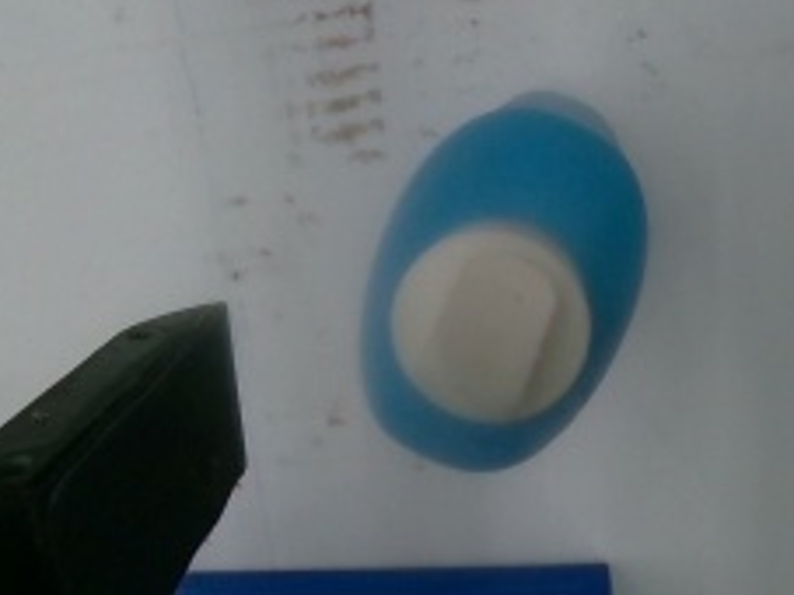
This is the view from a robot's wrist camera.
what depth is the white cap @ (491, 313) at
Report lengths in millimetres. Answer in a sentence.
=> Seen from the camera, the white cap @ (491, 313) lies at a depth of 118 mm.
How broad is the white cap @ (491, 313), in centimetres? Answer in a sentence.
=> The breadth of the white cap @ (491, 313) is about 3.2 cm.
